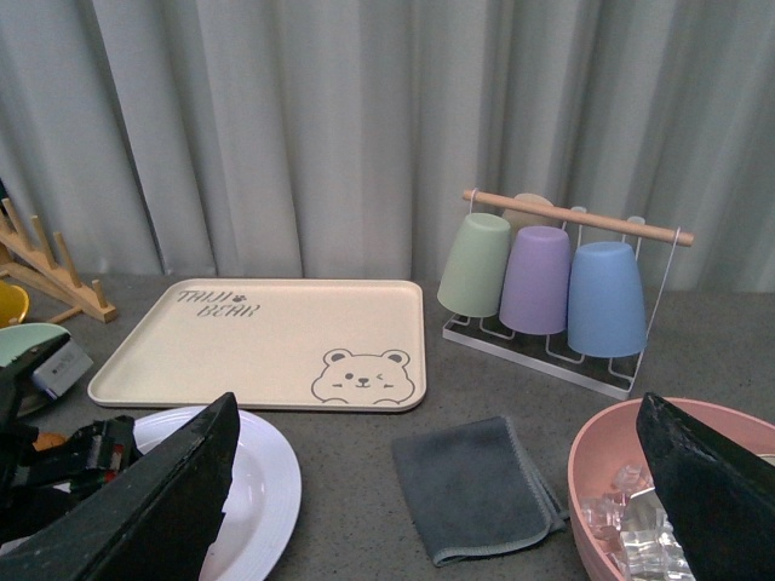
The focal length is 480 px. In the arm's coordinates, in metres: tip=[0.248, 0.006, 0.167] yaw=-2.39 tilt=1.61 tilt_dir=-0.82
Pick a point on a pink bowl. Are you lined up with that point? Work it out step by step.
Pink bowl: pixel (598, 458)
Spot straight below the gripper: below the image
Offset right in the image ≈ 0.155 m
Offset up in the image ≈ 0.204 m
Image right, in the arm's axes = (cos(yaw), sin(yaw)) = (cos(-2.39), sin(-2.39)) = (-0.731, -0.683)
Image up, in the arm's axes = (-sin(yaw), cos(yaw)) = (0.683, -0.731)
Move = offset right × image right + offset up × image up = 0.155 × (-0.731, -0.683) + 0.204 × (0.683, -0.731) = (0.026, -0.255) m
Goal = tip + move = (0.248, 0.006) + (0.026, -0.255) = (0.274, -0.249) m
Distance to move = √(0.026² + (-0.255)²) = 0.256 m
Lined up (within 0.02 m)? 0.256 ≥ 0.02, so no
